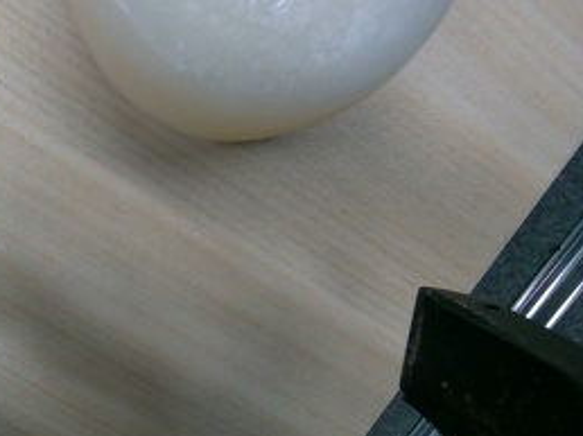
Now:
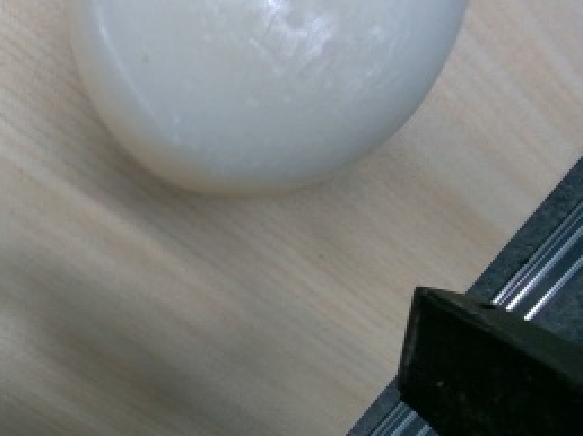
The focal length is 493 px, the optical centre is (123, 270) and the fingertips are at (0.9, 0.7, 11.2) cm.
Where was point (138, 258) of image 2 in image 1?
[150, 224]
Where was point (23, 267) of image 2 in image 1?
[30, 239]
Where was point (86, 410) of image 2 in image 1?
[105, 392]
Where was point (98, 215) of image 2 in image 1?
[105, 180]
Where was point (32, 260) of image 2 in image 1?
[39, 232]
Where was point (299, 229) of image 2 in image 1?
[320, 183]
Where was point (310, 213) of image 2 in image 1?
[331, 164]
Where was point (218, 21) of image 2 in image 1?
out of view
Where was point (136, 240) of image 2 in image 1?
[147, 204]
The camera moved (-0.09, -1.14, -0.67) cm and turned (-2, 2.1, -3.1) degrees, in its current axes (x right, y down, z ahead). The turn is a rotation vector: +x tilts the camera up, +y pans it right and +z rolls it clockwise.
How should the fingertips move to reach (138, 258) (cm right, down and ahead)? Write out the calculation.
Match in image 1: (150, 224)
Lens distortion: small
Corrected for the turn = (150, 224) rotated by (2, -2.1, 3.1) degrees = (135, 208)
Parallax in y = 208 - 258 = -50 px
Pixels from centre = 208 - 270 = -62 px
Depth = (focal length * move down - pixels from centre * move ahead) / parallax = (493 * (-1.14) - (-62) * (-0.67)) / (-50) = (-562.02 - 41.54) / (-50) = -603.56 / (-50) = 12.1 cm
Right of the camera = (x - centre x) * depth / focal length = (138 - 123) * 12.1 / 493 = 0.4 cm
Down from the camera = (y - centre y) * depth / focal length = (258 - 270) * 12.1 / 493 = -0.3 cm
From the fingertips = (right, down, depth) - fingertips = (0.4, -0.3, 12.1) - (0.9, 0.7, 11.2) = (-0.5, -1.0, 0.9) cm
Is that point where the fingertips would close? maybe
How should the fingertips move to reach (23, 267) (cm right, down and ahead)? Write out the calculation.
Match in image 1: (30, 239)
Lens distortion: small
Corrected for the turn = (30, 239) rotated by (2, -2.1, 3.1) degrees = (13, 216)
Parallax in y = 216 - 267 = -51 px
Pixels from centre = 216 - 270 = -54 px
Depth = (focal length * move down - pixels from centre * move ahead) / parallax = (493 * (-1.14) - (-54) * (-0.67)) / (-51) = (-562.02 - 36.18) / (-51) = -598.2 / (-51) = 11.7 cm
Right of the camera = (x - centre x) * depth / focal length = (23 - 123) * 11.7 / 493 = -2.4 cm
Down from the camera = (y - centre y) * depth / focal length = (267 - 270) * 11.7 / 493 = -0.1 cm
From the fingertips = (right, down, depth) - fingertips = (-2.4, -0.1, 11.7) - (0.9, 0.7, 11.2) = (-3.3, -0.8, 0.5) cm
Is that point where the fingertips would close? maybe
